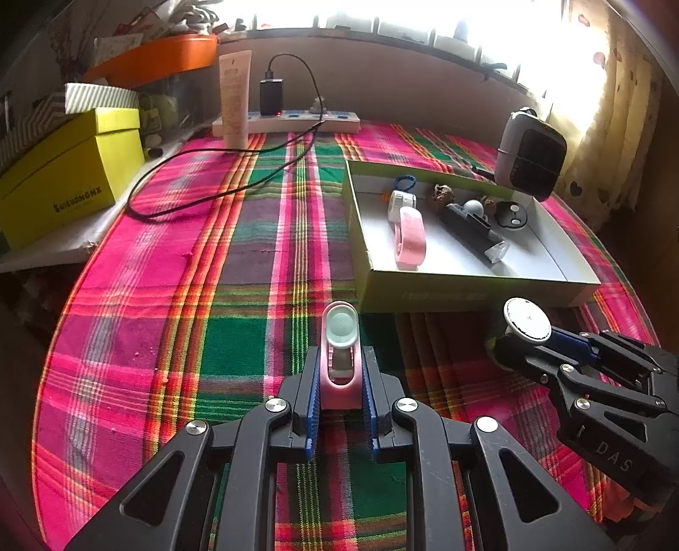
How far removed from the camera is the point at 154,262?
167 mm

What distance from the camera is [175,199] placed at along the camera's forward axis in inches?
8.68

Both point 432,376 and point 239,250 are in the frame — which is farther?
point 239,250

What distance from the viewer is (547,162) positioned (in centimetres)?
26.3

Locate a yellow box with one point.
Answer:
[63,169]

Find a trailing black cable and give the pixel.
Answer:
(203, 198)

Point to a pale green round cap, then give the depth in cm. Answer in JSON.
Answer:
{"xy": [343, 326], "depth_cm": 11.7}

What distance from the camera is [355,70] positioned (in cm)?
43.6

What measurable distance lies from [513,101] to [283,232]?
765 mm

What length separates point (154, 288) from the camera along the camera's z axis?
15.2 centimetres

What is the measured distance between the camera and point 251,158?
0.292 meters

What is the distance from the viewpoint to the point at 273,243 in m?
0.190

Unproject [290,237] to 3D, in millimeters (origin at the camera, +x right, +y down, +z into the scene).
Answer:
(-38, -39, 197)

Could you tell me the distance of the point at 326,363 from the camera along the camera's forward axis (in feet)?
0.347

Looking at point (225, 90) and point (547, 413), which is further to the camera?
point (225, 90)

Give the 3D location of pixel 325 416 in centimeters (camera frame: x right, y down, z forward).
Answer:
(-0.7, 6.2, 11.6)

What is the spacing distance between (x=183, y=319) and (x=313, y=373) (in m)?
0.098

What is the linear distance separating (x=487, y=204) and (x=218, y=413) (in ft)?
0.946

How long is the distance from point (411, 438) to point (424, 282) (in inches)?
3.38

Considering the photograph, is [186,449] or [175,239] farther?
[175,239]
